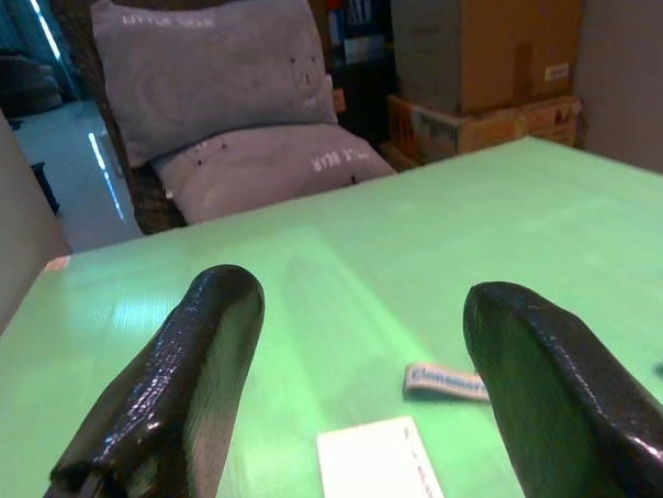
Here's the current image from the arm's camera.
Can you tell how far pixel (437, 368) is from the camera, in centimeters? 25.3 centimeters, roughly.
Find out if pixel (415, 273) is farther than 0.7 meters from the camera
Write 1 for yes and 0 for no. 0
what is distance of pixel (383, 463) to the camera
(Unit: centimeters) 21.0 centimeters from the camera.
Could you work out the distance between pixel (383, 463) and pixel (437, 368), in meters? It comes to 0.065 meters.
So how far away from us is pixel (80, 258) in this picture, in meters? Roughly 0.481 meters.
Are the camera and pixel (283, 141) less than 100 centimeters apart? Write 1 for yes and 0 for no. 1
